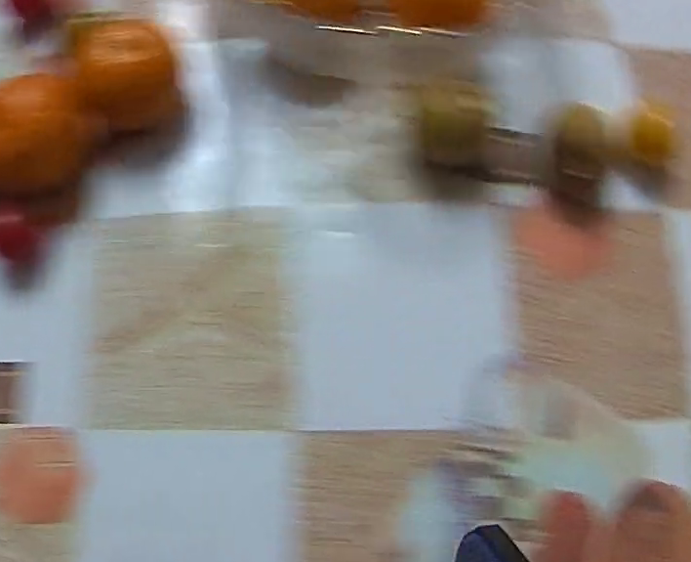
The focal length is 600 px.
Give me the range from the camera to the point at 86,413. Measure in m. 0.159 metres
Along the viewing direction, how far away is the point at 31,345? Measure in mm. 164 millimetres
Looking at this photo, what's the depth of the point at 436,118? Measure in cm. 16.3 centimetres
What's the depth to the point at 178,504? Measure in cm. 15.3 centimetres
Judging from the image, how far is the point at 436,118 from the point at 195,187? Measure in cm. 7.5 centimetres
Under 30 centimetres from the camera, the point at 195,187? yes
